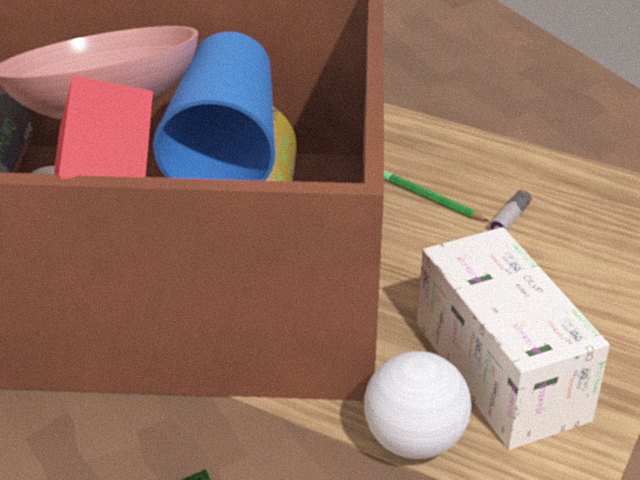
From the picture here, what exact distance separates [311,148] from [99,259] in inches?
12.95

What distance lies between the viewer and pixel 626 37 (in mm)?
3011

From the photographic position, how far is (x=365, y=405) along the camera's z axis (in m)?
0.715

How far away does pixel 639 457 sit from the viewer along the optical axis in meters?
0.735

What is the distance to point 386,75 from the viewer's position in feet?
3.654

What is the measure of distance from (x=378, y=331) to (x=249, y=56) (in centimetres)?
21.7

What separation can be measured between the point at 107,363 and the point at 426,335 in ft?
0.735

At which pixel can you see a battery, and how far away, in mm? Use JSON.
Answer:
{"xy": [511, 210], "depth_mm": 915}

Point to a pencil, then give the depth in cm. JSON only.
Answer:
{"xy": [433, 196], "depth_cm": 94.3}

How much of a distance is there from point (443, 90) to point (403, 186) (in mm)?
173

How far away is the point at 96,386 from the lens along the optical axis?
2.533ft

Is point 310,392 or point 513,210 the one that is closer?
point 310,392

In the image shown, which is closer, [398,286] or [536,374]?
[536,374]

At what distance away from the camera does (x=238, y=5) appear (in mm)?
912

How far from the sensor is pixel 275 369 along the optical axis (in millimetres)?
755

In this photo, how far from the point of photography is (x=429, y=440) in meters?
0.693

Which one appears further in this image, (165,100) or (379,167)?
(165,100)

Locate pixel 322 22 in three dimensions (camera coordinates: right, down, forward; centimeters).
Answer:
(0.2, -17.4, 91.8)

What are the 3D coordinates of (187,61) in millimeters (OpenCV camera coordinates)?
(-94, -127, 816)
